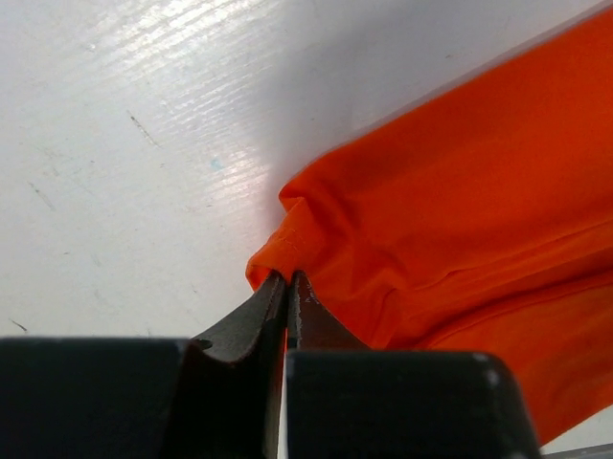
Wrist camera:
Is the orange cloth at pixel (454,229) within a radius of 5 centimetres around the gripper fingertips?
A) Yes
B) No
B
